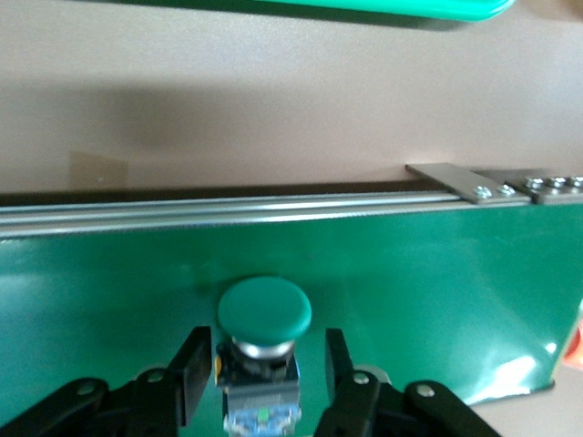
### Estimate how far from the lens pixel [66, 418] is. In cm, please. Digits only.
9.3

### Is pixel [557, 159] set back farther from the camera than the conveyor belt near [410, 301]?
yes

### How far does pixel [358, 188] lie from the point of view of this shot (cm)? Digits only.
23.2

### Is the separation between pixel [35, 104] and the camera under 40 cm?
yes

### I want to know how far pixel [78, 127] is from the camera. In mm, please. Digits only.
182

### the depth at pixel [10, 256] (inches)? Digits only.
5.2

